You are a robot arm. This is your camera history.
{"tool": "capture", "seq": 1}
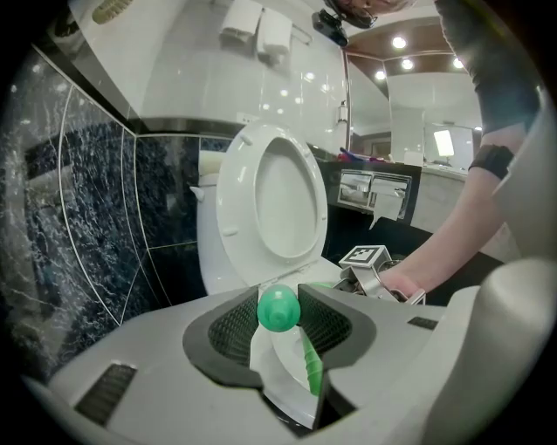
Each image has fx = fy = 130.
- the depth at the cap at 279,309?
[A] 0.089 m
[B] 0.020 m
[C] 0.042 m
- A
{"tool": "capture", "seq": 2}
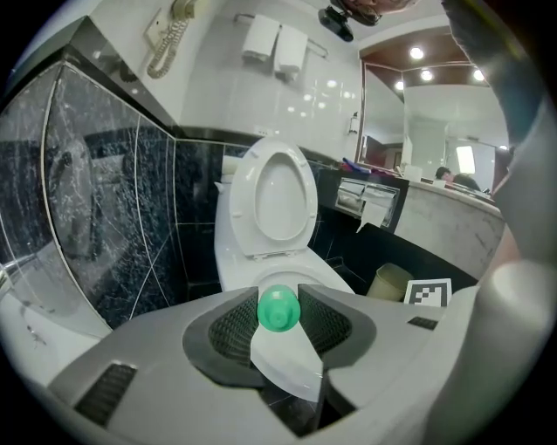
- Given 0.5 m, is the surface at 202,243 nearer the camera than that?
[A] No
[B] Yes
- A
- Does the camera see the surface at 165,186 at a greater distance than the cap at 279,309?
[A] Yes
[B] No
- A
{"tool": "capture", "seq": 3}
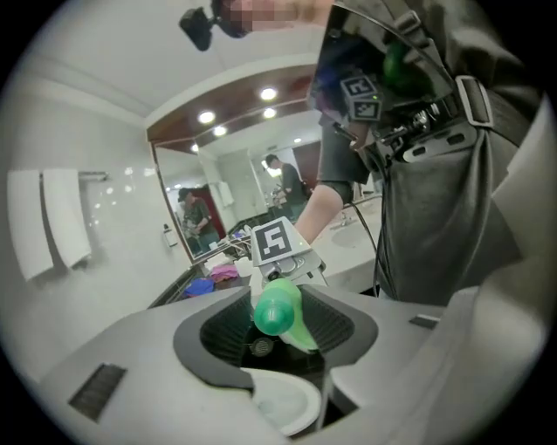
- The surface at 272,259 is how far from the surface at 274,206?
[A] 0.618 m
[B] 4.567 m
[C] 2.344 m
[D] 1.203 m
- C
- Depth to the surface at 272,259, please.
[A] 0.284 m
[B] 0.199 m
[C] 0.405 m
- B
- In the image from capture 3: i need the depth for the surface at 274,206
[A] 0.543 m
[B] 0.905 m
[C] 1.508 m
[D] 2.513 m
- D
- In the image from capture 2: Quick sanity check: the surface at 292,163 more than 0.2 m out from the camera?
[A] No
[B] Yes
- B
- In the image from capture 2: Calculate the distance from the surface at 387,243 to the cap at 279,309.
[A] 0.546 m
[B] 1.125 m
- B
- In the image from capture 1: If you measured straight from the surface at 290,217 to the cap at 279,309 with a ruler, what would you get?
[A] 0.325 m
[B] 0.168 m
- A
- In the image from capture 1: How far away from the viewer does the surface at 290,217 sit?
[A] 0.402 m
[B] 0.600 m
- A
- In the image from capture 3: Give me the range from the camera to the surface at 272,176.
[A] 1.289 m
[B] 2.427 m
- B
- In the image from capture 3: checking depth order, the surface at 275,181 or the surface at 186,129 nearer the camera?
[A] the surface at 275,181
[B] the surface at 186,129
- B
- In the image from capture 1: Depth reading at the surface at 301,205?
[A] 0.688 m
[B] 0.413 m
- B
